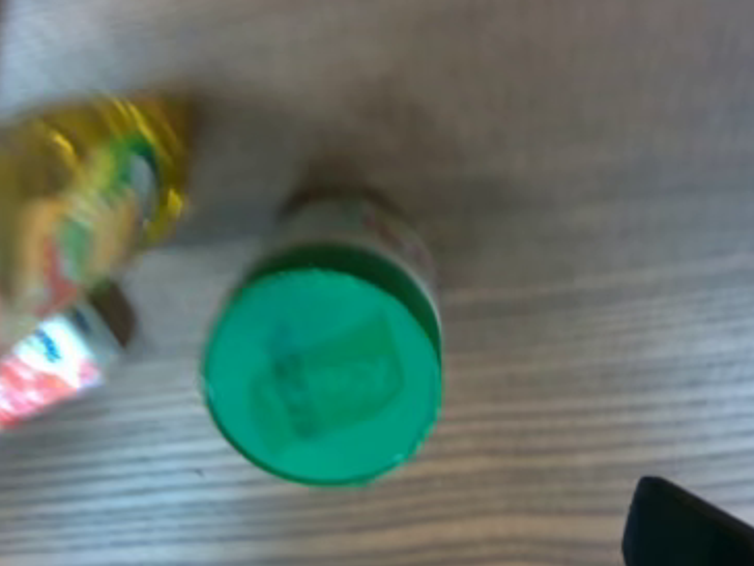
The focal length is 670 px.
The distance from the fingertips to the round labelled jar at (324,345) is 8 centimetres.
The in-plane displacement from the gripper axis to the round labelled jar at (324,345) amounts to 1 centimetre right and 2 centimetres down.
